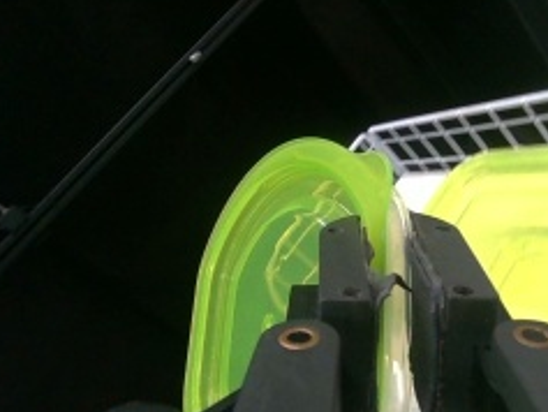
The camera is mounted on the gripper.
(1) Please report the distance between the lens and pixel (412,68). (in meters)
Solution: Looking through the camera, pixel (412,68) is about 1.435 meters away.
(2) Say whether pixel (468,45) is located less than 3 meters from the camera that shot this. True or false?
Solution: true
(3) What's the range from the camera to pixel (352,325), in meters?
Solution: Seen from the camera, pixel (352,325) lies at a depth of 0.077 meters.
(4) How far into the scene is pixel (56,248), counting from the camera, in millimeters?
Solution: The estimated depth of pixel (56,248) from the camera is 1142 millimeters.
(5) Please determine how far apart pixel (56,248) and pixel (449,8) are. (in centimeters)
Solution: The direct distance between pixel (56,248) and pixel (449,8) works out to 117.6 centimeters.
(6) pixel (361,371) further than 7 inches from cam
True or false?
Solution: false
